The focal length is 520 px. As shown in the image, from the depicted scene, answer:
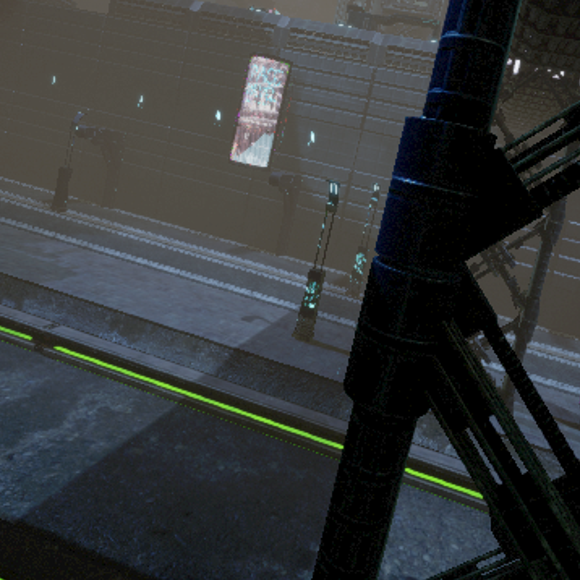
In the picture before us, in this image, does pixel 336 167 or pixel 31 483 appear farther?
pixel 336 167

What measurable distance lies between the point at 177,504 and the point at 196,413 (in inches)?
140

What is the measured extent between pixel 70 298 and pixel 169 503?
31.0 feet

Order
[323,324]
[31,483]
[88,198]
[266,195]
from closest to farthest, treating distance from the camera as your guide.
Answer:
[31,483]
[323,324]
[266,195]
[88,198]

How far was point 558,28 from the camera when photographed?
9546 millimetres

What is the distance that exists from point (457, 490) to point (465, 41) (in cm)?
1326

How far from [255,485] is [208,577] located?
269 centimetres

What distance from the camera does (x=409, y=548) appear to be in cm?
1150

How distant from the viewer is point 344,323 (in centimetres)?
2134

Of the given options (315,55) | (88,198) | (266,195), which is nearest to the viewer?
(315,55)

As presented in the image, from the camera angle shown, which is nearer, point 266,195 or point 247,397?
point 247,397

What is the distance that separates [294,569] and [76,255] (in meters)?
17.0

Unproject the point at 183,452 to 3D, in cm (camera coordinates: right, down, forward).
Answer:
(-237, 369, 1339)

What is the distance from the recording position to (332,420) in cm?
1447

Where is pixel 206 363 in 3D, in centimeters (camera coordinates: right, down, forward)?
(-243, 212, 1697)

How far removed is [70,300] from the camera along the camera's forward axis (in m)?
18.7

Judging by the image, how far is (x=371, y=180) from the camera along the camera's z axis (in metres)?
28.8

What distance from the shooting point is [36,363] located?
640 inches

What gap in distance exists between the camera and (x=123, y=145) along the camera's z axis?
3372 centimetres

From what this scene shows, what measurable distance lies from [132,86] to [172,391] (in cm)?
2462

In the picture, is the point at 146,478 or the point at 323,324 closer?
the point at 146,478

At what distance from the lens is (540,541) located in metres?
2.29

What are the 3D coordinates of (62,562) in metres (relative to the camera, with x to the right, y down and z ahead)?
(-3.29, 3.96, 9.05)
